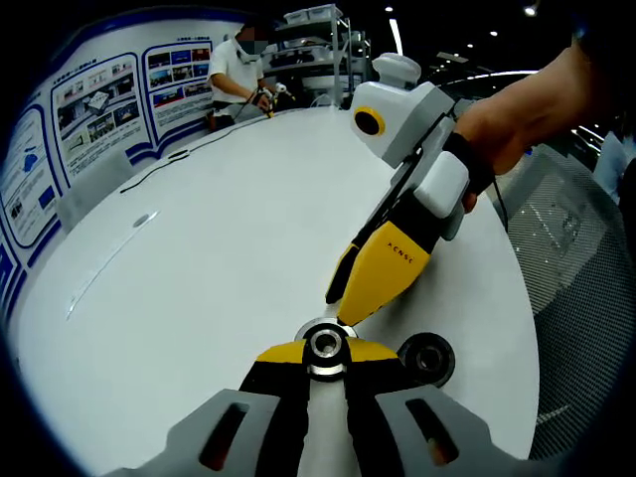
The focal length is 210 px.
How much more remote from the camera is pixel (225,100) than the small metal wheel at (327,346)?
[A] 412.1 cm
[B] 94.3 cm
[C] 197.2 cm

B

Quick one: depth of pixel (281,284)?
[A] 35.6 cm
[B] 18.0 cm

B

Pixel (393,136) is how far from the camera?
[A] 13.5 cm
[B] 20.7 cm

A

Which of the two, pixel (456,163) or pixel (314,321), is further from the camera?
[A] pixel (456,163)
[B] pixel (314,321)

B

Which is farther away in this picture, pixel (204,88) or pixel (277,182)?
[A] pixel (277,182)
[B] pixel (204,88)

B

